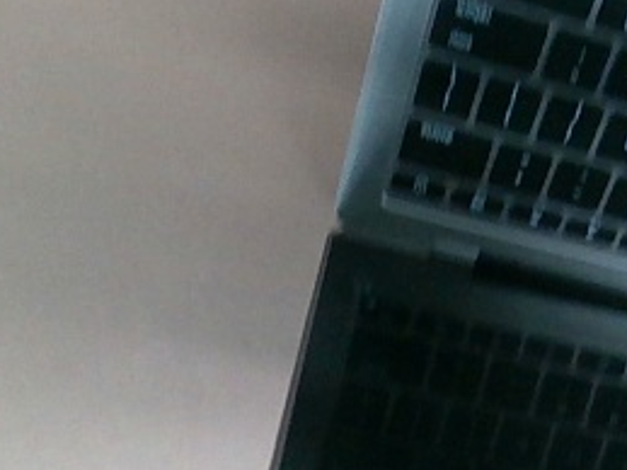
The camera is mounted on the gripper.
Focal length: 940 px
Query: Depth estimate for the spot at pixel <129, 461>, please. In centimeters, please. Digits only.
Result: 37.3
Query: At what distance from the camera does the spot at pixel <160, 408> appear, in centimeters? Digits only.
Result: 35.7
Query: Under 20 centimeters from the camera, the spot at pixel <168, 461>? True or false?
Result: False.
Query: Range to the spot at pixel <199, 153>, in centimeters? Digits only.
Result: 30.4
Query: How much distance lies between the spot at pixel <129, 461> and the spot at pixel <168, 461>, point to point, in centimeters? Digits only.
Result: 1.6
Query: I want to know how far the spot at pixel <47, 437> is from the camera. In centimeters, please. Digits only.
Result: 37.1
